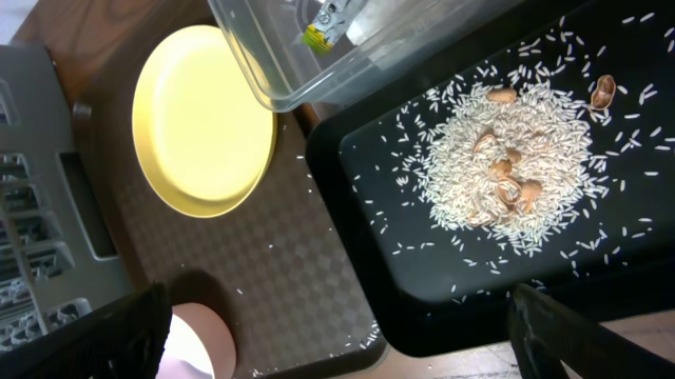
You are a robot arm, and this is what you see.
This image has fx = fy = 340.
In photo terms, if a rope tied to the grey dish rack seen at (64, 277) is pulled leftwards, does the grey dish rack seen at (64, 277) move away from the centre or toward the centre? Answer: away from the centre
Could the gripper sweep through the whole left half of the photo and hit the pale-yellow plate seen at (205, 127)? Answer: yes
